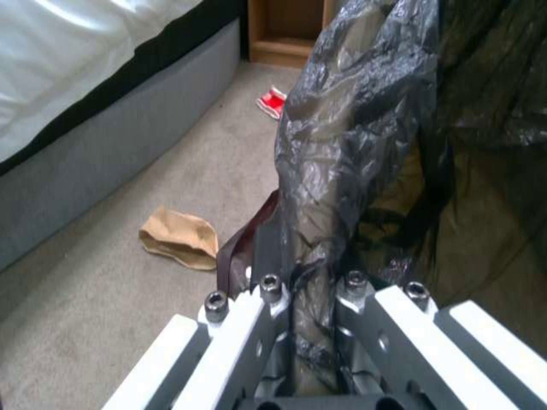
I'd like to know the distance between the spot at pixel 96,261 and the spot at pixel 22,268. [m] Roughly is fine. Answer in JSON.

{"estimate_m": 0.14}

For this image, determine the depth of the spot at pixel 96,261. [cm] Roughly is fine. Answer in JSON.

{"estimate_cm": 61}

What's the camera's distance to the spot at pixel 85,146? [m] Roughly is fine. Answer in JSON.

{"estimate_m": 0.67}

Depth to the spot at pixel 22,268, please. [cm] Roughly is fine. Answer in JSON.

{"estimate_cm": 58}

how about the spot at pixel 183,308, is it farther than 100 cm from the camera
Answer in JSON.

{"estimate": false}

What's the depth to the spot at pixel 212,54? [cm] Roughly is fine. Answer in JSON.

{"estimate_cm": 110}

